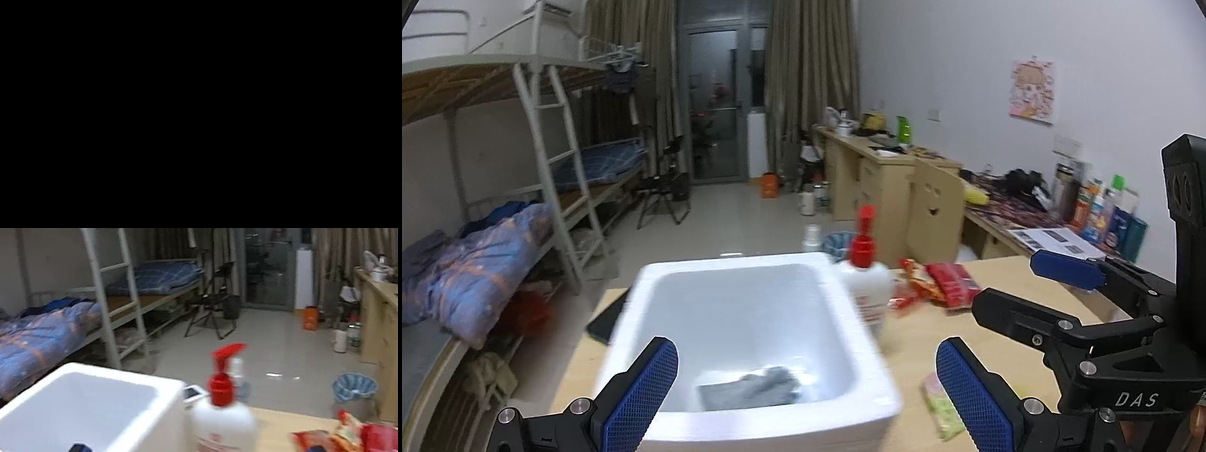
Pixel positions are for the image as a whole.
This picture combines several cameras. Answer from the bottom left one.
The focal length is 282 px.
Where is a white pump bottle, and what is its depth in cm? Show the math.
Position in the image: (225, 448)
Endpoints: (191, 426), (257, 423)
Apparent span = sqrt((257 - 191)**2 + (426 - 423)**2) = 66 px
Actual span ~ 7.0 cm
Depth = focal length * actual span / apparent span = 282 * 7.0 / 66 = 29.9 cm
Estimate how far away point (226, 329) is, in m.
3.12
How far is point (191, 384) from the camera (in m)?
2.10
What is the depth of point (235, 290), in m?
3.71
